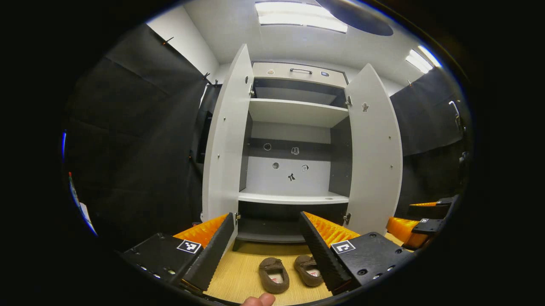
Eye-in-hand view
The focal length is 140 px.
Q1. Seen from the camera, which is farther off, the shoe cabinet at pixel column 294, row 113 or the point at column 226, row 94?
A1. the shoe cabinet at pixel column 294, row 113

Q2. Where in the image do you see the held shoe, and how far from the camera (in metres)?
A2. not found

